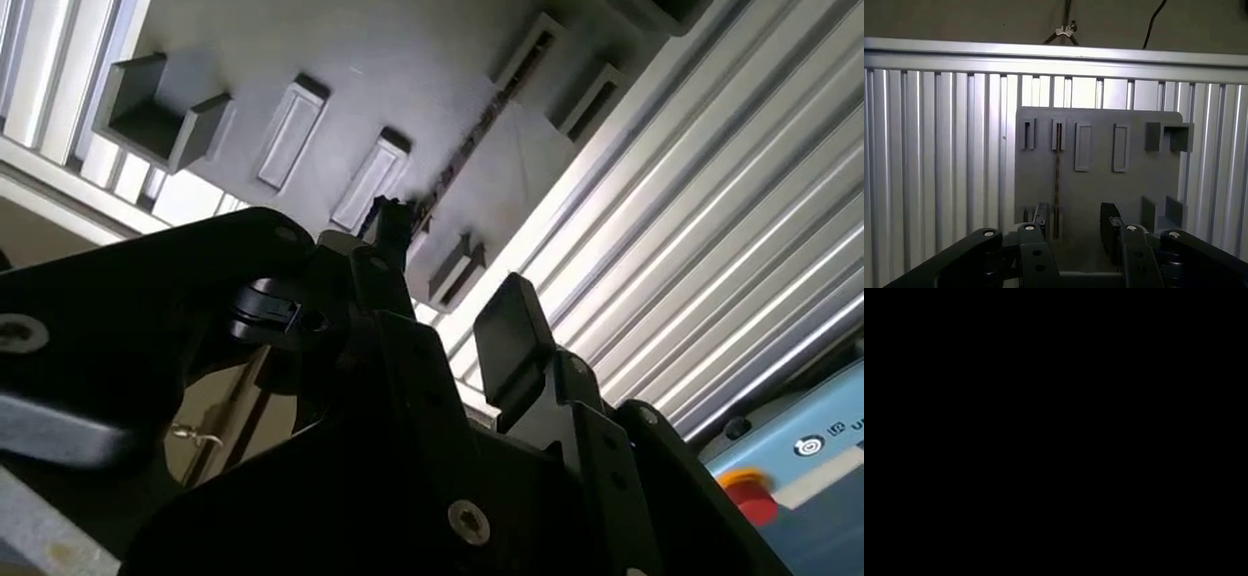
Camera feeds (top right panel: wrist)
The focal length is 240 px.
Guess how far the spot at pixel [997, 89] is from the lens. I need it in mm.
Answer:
289 millimetres
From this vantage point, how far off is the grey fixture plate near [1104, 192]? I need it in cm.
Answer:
29.6 centimetres
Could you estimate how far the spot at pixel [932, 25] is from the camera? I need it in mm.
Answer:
1005 millimetres
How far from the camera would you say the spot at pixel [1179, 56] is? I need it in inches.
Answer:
11.6 inches
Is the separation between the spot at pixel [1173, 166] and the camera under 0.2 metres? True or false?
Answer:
False
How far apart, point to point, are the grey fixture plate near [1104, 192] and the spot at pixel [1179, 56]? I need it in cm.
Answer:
19.5 centimetres
